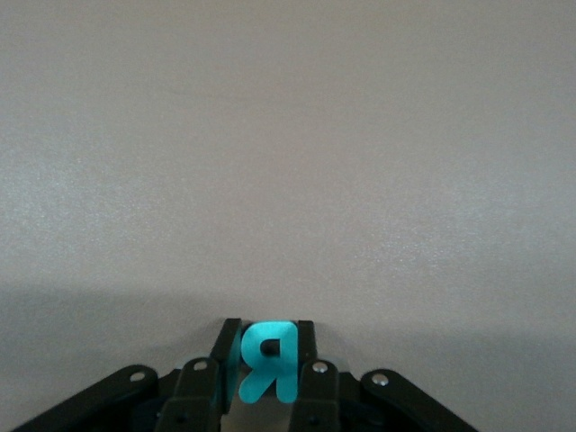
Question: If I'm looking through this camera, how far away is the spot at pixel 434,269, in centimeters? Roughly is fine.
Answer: 17 cm

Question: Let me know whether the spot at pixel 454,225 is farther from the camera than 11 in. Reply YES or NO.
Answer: NO

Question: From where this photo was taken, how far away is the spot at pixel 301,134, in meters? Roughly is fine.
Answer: 0.18 m

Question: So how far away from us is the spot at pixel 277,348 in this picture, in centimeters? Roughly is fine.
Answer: 15 cm

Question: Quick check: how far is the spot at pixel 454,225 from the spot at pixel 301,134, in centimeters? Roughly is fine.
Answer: 9 cm

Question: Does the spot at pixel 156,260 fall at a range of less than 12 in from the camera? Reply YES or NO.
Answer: YES

